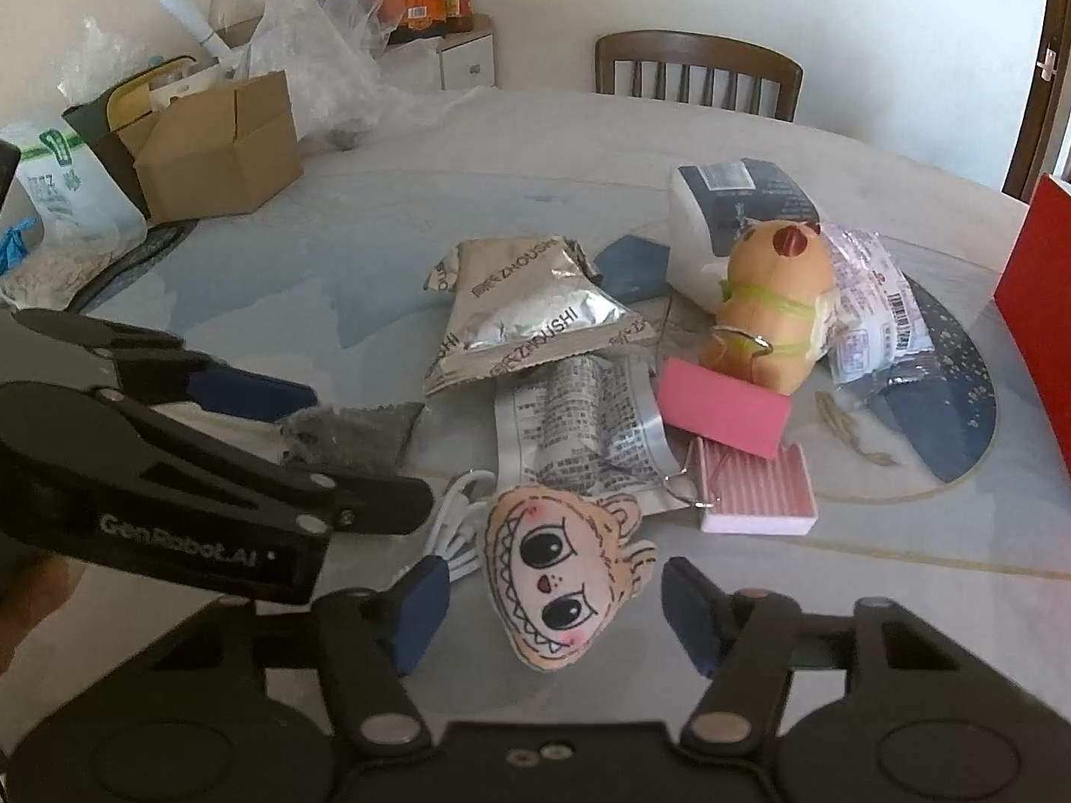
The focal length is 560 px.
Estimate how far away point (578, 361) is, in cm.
22.4
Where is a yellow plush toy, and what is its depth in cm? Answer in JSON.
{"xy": [781, 297], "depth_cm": 19.6}
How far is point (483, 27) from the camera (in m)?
1.045
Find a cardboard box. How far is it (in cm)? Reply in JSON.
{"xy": [221, 151], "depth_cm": 35.3}
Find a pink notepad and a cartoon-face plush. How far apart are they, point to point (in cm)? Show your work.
Pink notepad: pixel (756, 494), depth ≈ 19.3 cm
Cartoon-face plush: pixel (563, 566), depth ≈ 12.8 cm
Gap in the image plane ≈ 7.1 cm
Depth gap = 19.3 - 12.8 = 6.5 cm
Straight-line distance = √(gap in the image plane² + depth gap²) = √(7.1² + 6.5²) = 9.6 cm
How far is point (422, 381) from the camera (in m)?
0.248
